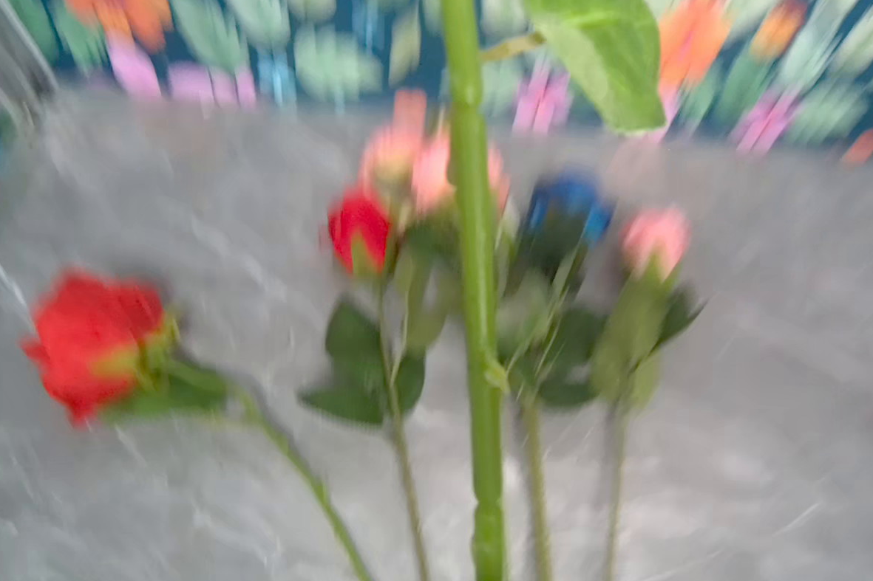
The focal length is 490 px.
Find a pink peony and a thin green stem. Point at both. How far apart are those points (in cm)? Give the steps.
Pink peony: pixel (659, 229), depth ≈ 38.9 cm
Thin green stem: pixel (254, 419), depth ≈ 33.1 cm
Difference across the image ≈ 31.8 cm
Depth difference = 38.9 − 33.1 = 5.8 cm
Total distance = √(difference across the image² + depth difference²) = √(31.8² + 5.8²) = 32.3 cm
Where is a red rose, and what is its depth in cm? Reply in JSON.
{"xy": [102, 321], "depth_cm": 30.3}
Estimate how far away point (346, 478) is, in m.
0.32
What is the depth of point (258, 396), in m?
0.34
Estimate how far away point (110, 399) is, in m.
0.31
